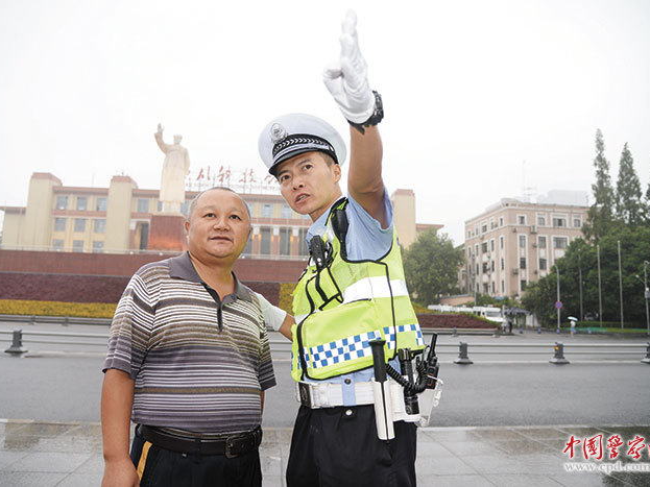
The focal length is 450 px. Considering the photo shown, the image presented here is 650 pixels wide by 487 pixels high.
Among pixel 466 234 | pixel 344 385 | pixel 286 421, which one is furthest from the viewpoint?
pixel 466 234

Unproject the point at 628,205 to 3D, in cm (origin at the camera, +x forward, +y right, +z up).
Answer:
(4959, 3357, 416)

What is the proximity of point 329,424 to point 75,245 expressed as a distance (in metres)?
65.1

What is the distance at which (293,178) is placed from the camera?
6.69 feet

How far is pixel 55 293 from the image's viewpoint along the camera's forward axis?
28220 mm

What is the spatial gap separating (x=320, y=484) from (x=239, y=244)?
1.15 m

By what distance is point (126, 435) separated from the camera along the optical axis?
73.3 inches

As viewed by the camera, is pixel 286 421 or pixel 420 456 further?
pixel 286 421

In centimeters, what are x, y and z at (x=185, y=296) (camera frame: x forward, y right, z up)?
(203, -64, -24)

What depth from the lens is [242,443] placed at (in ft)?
6.67

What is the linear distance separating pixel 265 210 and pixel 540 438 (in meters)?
53.4

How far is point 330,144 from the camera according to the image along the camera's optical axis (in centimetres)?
214

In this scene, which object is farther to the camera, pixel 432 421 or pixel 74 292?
pixel 74 292

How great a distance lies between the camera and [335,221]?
1813mm

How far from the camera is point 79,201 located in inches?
2312

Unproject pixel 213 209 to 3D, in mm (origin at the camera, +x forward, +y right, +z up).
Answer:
(2206, -554, 171)

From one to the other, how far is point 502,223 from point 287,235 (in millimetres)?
28520

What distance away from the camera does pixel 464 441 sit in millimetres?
5405

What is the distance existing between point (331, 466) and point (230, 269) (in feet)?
3.63

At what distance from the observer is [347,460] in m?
1.68

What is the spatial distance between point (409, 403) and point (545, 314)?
151ft

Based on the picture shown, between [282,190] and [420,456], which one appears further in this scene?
[420,456]

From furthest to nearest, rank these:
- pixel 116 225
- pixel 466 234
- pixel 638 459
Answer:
1. pixel 466 234
2. pixel 116 225
3. pixel 638 459
